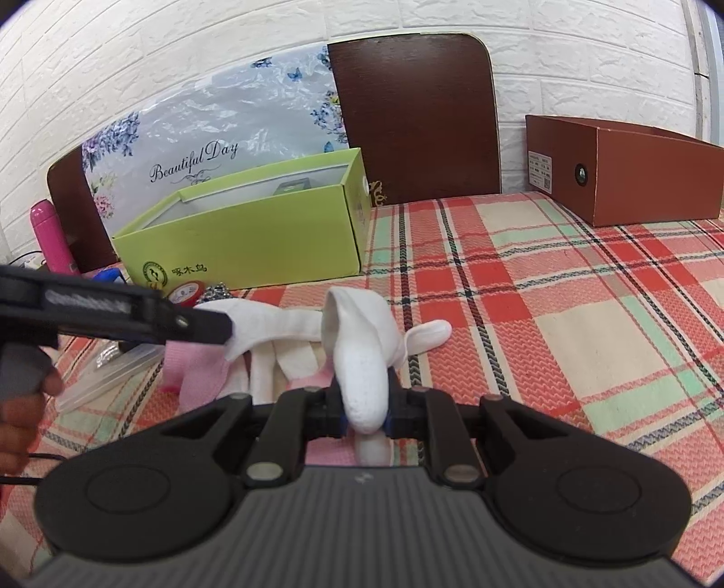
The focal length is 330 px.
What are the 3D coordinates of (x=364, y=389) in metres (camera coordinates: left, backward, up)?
(-0.001, -0.097, -0.029)

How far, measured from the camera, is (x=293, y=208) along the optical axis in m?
0.273

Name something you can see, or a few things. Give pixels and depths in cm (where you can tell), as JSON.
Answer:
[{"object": "brown box", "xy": [620, 172], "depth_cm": 26.1}, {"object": "pink bottle", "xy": [49, 235]}, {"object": "white glove", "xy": [362, 353], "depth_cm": 10.7}, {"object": "pink glove", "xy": [198, 362], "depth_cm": 18.6}]

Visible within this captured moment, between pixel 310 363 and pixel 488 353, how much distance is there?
0.363ft

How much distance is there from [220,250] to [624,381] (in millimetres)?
344

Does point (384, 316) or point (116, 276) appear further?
point (116, 276)

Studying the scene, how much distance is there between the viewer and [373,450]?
3.99 inches

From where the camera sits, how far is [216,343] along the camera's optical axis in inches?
6.62

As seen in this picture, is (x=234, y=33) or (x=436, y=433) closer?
(x=436, y=433)

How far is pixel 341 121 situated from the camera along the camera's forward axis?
0.411 m

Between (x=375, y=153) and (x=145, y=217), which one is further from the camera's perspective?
(x=375, y=153)

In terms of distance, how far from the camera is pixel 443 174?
1.446ft

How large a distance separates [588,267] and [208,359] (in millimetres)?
308

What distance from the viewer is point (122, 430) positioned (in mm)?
182

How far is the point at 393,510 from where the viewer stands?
0.047 metres

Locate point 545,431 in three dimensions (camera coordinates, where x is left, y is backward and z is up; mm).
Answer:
(-45, -69, -34)

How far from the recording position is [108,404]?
20.6 cm

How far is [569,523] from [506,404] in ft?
0.159
